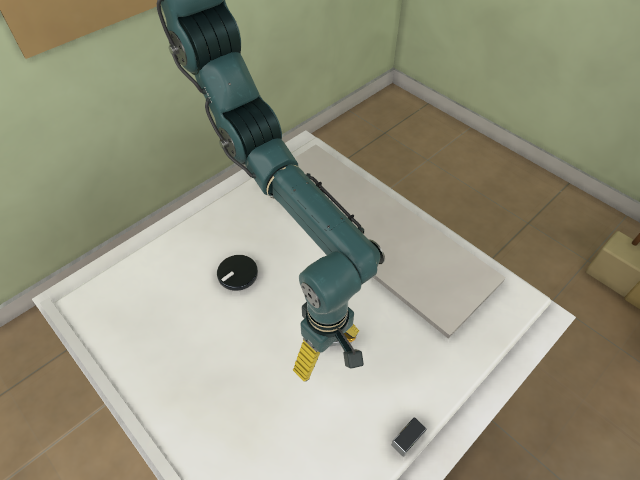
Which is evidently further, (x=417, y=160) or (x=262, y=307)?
(x=417, y=160)

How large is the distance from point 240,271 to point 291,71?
5.084 ft

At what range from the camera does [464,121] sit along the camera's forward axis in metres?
2.78

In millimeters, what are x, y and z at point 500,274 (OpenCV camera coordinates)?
(394, 75, 1084)

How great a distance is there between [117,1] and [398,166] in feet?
4.90

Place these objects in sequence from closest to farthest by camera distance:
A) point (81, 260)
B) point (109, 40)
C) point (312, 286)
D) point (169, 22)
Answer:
point (312, 286) → point (169, 22) → point (109, 40) → point (81, 260)

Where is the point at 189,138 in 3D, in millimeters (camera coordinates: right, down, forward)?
(-568, -442, 2158)

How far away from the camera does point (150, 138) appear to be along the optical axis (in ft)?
6.60

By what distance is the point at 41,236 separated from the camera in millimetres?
1915

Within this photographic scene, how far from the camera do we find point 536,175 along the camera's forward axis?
8.317ft

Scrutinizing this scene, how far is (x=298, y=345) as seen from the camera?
3.269 feet

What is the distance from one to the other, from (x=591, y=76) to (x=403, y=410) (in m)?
1.90

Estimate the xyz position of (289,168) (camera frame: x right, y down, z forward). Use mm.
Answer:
(-49, -115, 797)

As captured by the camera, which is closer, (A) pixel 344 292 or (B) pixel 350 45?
(A) pixel 344 292

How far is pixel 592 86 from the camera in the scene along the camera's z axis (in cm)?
216.5

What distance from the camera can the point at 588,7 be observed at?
200.1 centimetres

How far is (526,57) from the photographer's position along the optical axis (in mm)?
2315

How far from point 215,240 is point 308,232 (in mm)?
433

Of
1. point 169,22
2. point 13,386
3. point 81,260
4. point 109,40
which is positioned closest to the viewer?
point 169,22

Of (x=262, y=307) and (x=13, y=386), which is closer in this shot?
(x=262, y=307)

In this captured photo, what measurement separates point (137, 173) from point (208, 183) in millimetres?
387

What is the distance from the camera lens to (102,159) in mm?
1908

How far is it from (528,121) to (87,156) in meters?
2.04
